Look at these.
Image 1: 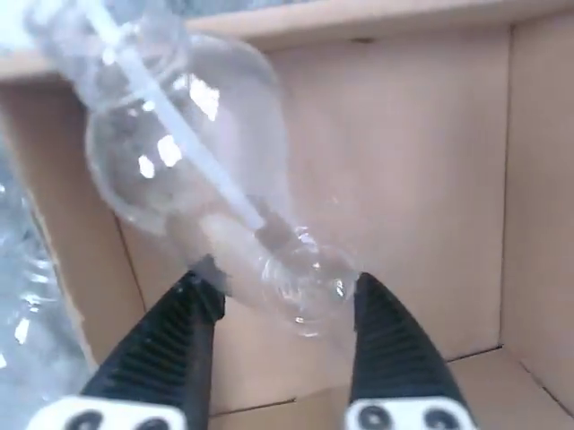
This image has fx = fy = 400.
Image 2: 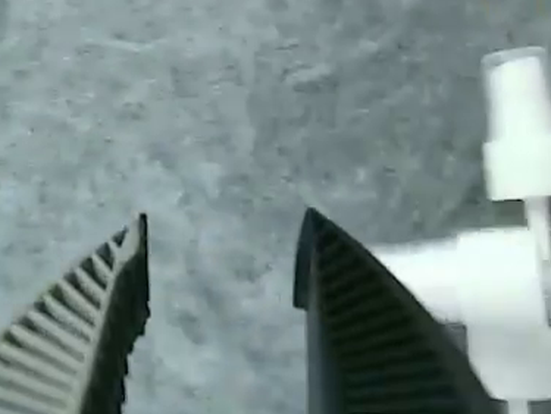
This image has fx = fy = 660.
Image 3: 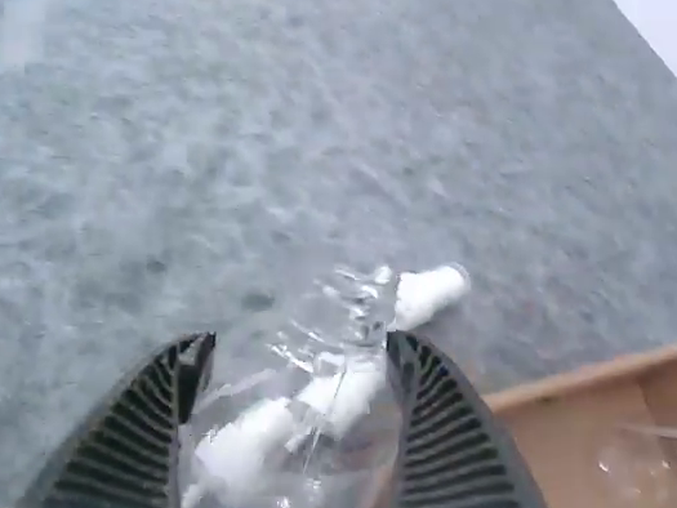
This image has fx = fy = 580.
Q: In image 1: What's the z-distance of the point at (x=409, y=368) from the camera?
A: 9 cm
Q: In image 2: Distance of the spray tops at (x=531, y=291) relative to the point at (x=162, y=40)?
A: 12 cm
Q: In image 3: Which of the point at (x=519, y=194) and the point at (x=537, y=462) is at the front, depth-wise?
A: the point at (x=537, y=462)
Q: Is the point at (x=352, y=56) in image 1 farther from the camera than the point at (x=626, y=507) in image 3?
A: no
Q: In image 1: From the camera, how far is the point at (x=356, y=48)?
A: 17 cm
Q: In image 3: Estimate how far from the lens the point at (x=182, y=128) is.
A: 25 cm
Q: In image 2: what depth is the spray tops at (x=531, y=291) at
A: 18 cm
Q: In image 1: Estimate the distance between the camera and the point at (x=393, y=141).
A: 19 cm
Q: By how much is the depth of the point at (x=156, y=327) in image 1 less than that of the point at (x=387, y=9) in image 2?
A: 9 cm
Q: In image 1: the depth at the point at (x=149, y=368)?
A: 9 cm
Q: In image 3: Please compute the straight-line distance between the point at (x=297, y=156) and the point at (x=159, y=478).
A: 20 cm
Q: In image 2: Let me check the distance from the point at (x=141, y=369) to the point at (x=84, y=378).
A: 10 cm
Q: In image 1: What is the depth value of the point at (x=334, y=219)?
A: 19 cm
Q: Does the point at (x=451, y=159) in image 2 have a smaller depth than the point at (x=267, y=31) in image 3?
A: yes
